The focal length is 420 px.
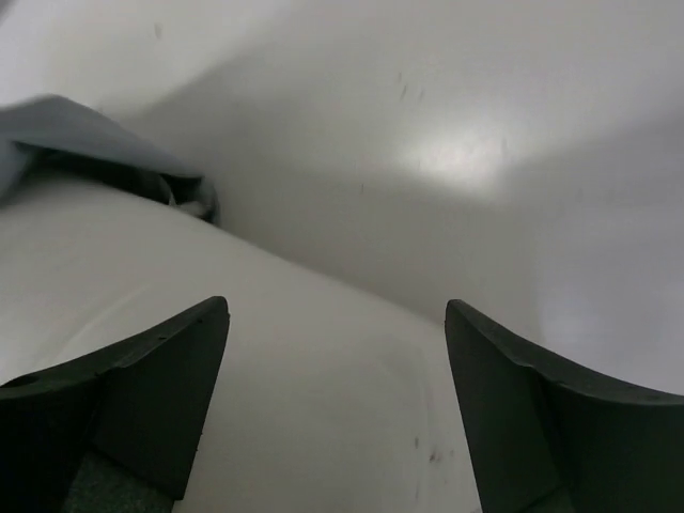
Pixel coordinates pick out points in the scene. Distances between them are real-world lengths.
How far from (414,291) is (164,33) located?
340mm

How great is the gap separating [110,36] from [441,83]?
36.6cm

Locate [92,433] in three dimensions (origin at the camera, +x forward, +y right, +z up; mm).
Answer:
(73, -46, -32)

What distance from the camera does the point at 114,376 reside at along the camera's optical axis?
80 mm

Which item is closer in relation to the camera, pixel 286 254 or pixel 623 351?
pixel 623 351

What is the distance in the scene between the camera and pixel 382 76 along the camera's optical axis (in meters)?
0.31

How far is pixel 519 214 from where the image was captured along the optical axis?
0.935 feet

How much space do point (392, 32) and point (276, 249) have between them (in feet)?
0.71

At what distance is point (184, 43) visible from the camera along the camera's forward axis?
1.281ft

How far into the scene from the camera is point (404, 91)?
301mm

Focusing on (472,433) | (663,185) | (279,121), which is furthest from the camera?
(279,121)

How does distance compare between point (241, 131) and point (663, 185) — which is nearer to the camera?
point (663, 185)

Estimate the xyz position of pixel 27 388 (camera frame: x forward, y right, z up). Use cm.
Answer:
(7.0, -5.4, -2.3)

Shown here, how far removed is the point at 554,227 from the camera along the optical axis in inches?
10.88

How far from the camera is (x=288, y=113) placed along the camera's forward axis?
356 millimetres

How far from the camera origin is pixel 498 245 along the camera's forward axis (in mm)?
298

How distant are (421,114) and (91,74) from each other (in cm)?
39.9
